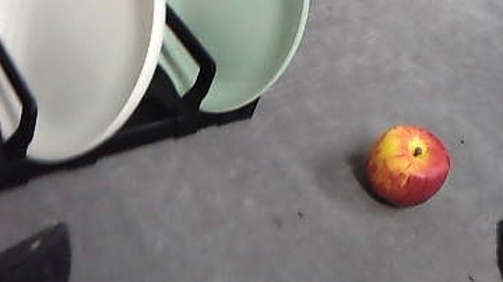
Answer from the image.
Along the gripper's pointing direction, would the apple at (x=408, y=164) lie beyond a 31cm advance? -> yes
